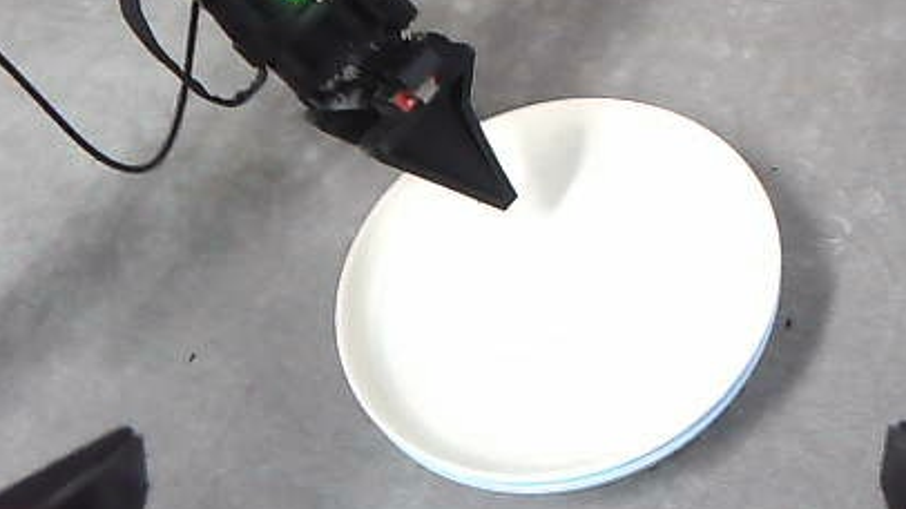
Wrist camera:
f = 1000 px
Is the blue plate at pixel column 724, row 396 to the gripper's left or to its right?

right

Forward gap along the gripper's pointing direction between gripper tips and the blue plate? (Unit: metres) Number only.

0.250

